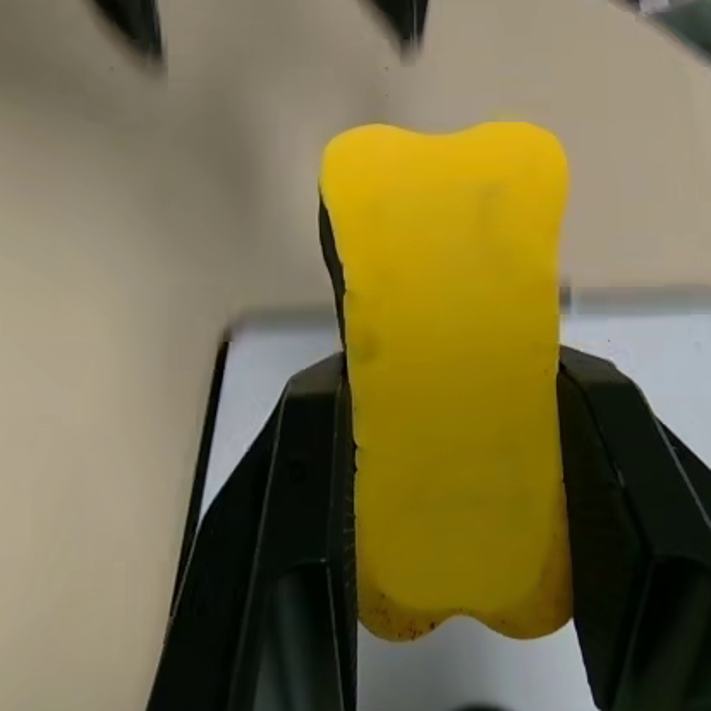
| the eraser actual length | 5.9 centimeters |
